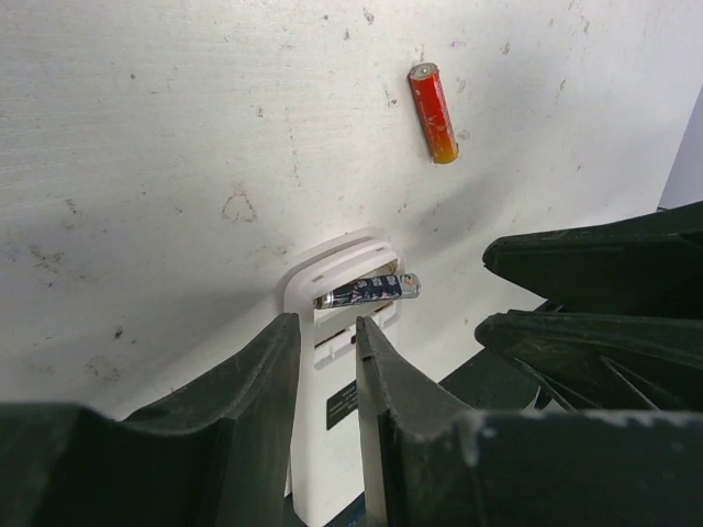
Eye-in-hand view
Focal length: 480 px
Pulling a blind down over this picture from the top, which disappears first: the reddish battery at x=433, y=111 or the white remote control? The reddish battery.
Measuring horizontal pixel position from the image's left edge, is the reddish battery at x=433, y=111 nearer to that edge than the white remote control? No.
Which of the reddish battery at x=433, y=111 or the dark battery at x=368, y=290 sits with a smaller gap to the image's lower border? The dark battery.
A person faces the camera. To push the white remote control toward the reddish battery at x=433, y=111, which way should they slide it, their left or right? Left.
